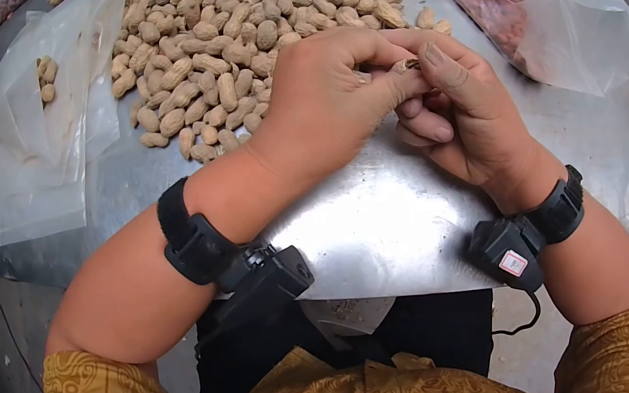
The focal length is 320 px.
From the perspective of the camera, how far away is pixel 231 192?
0.175 metres

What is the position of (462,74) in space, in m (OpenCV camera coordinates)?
(0.082, -0.071, 0.159)

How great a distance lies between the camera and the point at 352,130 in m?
0.170

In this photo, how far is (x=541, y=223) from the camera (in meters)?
0.188

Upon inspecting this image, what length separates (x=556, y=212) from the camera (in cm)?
17.6

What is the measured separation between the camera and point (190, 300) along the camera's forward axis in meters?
0.188

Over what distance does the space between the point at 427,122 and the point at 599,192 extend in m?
0.244

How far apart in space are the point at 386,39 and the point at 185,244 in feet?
0.546

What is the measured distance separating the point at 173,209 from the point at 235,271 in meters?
0.055

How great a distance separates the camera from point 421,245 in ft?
0.782

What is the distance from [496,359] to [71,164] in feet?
4.322

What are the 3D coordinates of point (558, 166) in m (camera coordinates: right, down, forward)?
(0.173, -0.026, 0.181)

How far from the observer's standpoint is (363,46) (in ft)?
0.528

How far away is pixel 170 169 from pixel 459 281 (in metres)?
0.259

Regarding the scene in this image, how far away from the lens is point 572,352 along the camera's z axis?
7.54 inches

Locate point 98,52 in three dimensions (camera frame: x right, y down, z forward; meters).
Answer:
(-0.227, -0.154, 0.255)

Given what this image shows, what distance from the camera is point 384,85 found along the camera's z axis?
0.174 m
